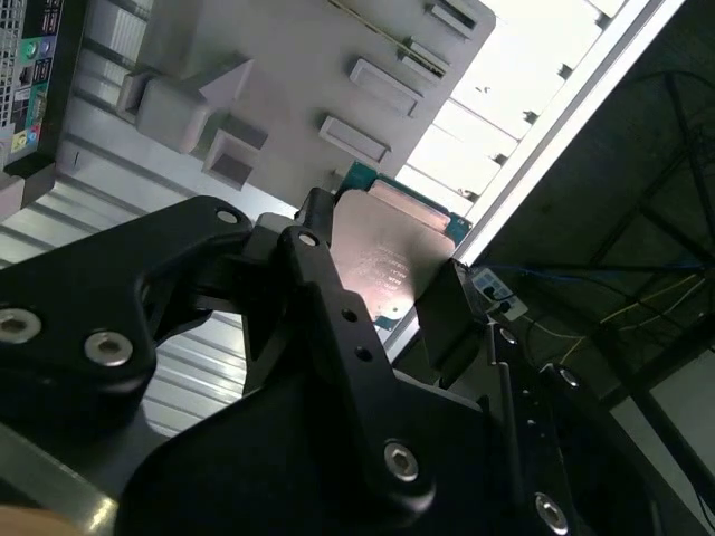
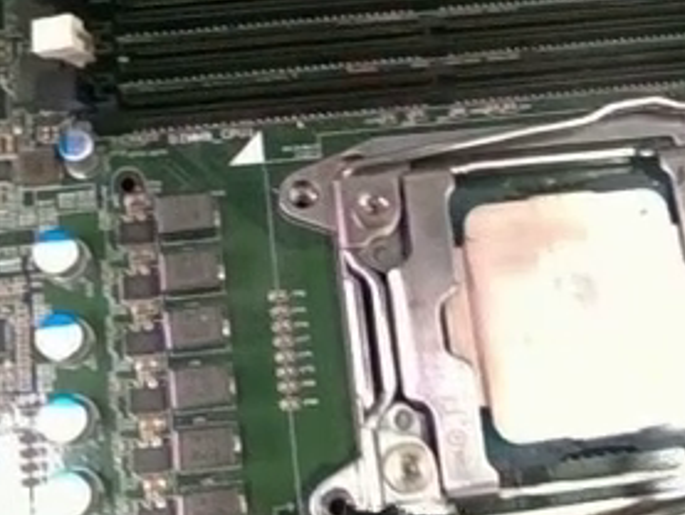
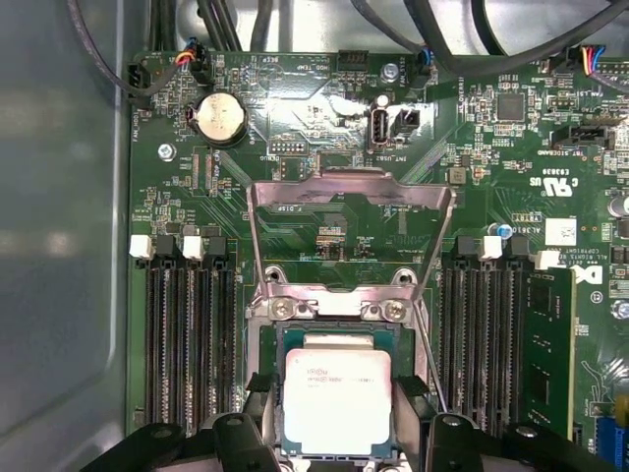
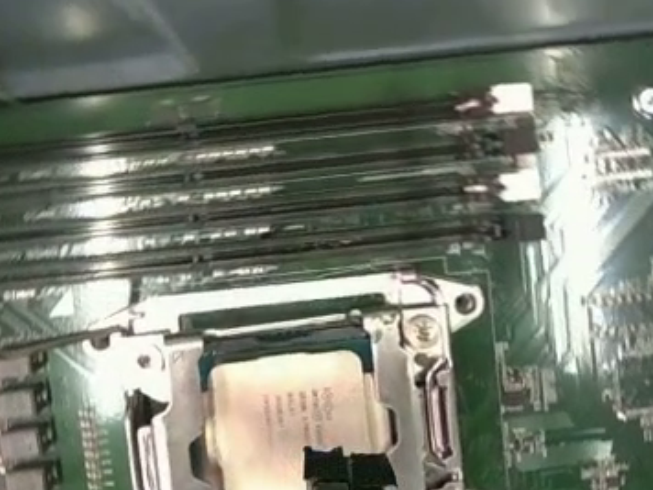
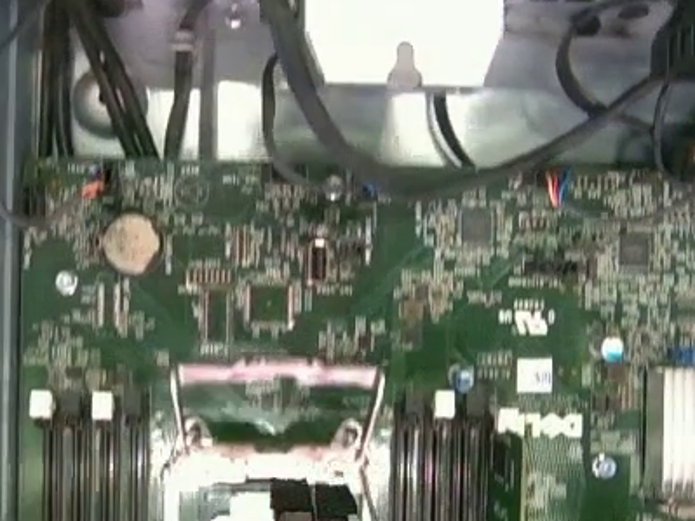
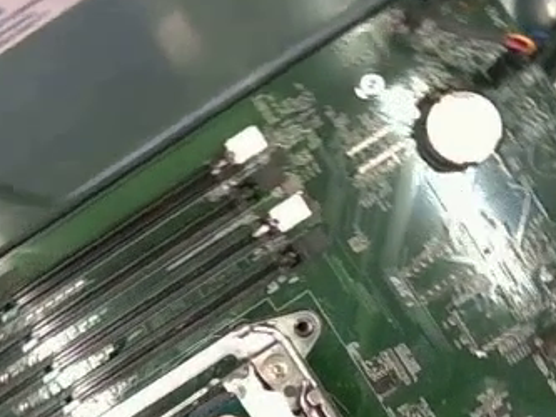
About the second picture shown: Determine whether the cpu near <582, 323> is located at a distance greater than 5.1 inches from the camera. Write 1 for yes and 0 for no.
1
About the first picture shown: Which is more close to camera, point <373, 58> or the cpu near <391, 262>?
The cpu near <391, 262>.
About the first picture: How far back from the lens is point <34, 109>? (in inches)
About 12.7 inches.
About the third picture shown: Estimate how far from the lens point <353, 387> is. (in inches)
About 6.3 inches.
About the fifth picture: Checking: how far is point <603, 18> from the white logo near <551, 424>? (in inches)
About 6.2 inches.
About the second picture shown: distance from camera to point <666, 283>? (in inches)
About 7.1 inches.
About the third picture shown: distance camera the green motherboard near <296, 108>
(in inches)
About 6.6 inches.
